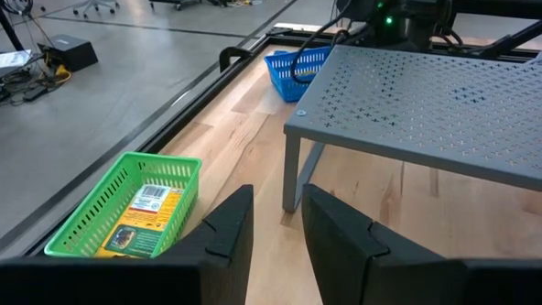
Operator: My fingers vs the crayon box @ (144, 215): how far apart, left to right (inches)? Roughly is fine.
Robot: left 5 inches
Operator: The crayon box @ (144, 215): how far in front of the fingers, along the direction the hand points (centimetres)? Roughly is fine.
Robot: 20 centimetres
